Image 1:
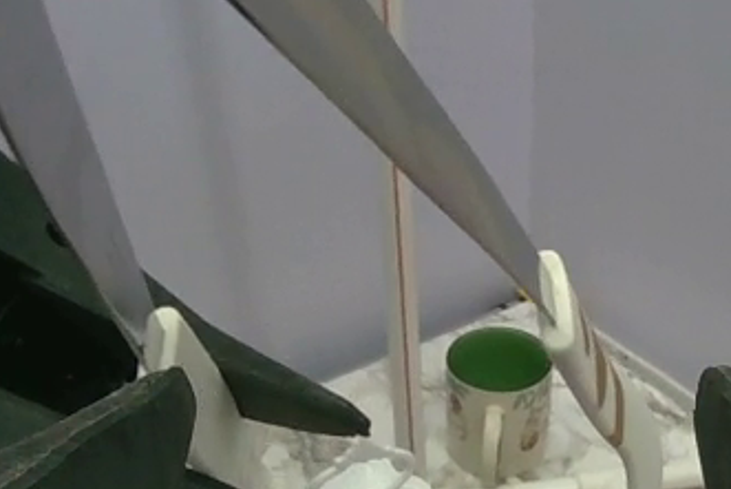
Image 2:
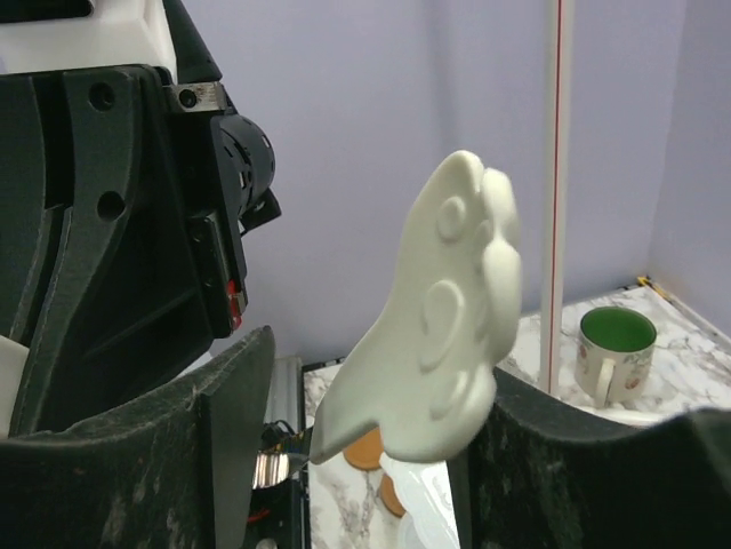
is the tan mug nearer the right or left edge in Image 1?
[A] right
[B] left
A
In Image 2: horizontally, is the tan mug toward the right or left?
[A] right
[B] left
A
